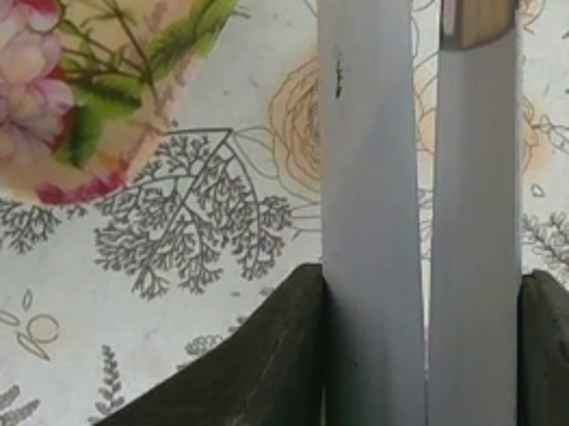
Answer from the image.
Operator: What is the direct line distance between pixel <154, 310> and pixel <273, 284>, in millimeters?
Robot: Roughly 31 millimeters
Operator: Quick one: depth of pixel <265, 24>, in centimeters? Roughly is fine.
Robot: Roughly 23 centimeters
